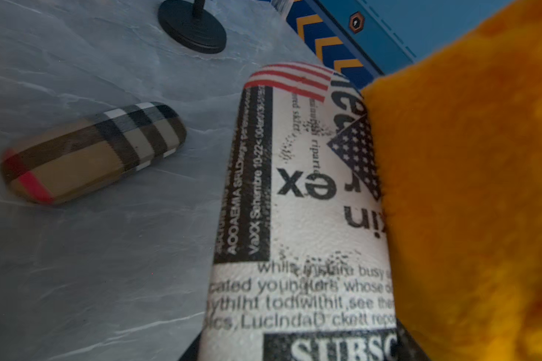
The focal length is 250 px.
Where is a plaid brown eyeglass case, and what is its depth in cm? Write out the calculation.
Location: (92, 154)
Endpoints: (80, 119), (106, 185)
Apparent size = sqrt((106 - 80)**2 + (185 - 119)**2) = 71 px
Actual size ~ 6.6 cm
Distance from the camera = focal length * actual size / apparent size = 250 * 6.6 / 71 = 23.2 cm
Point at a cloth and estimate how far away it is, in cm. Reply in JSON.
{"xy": [515, 180], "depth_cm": 6.6}
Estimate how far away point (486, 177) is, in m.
0.07
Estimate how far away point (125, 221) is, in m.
0.25
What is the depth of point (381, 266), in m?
0.08
